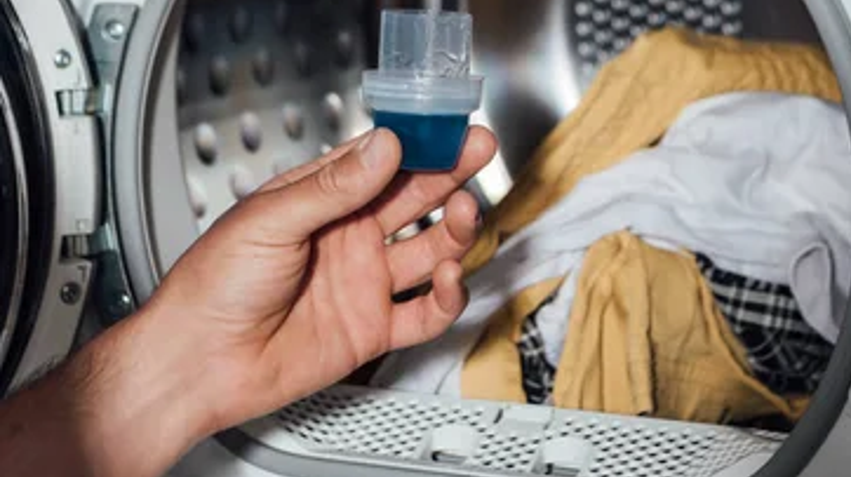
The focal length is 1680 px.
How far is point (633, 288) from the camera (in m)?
1.186
